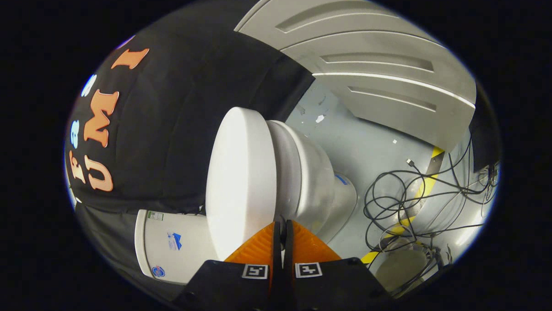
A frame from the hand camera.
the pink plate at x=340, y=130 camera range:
Not visible
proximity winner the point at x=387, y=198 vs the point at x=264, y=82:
The point at x=387, y=198
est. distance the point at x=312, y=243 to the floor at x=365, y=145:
0.526 metres
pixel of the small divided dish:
Not in frame
